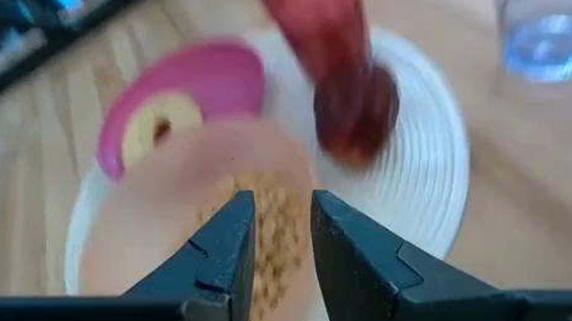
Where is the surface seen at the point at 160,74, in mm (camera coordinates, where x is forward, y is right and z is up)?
(511, -164, 113)

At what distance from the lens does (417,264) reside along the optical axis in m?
0.068

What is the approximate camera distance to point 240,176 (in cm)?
33.8

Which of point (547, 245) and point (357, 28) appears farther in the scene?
point (357, 28)

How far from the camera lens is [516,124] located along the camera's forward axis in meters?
0.313

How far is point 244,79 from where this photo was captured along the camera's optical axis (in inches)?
18.25

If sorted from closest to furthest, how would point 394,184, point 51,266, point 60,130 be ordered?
point 394,184, point 51,266, point 60,130

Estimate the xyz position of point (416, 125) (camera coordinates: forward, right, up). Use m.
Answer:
(0.344, 0.108, 0.030)

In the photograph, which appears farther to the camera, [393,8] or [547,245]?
[393,8]

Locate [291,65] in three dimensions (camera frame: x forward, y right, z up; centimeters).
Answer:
(45.8, 0.5, 10.9)

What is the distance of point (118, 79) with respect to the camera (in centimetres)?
62.7

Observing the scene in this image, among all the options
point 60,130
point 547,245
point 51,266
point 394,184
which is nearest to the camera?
point 547,245

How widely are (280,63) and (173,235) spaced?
242mm

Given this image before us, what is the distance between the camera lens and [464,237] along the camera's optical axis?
0.915 feet

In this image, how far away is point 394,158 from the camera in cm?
33.3

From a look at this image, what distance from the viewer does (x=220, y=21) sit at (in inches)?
23.52

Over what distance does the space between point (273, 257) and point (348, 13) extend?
0.197 m

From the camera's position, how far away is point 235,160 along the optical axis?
335 mm

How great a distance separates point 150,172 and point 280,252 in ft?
0.458

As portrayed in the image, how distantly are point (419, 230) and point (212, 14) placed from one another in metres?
0.484

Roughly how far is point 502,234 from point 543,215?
0.028 meters

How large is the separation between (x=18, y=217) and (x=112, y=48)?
1.157ft

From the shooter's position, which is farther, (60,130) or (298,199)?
(60,130)
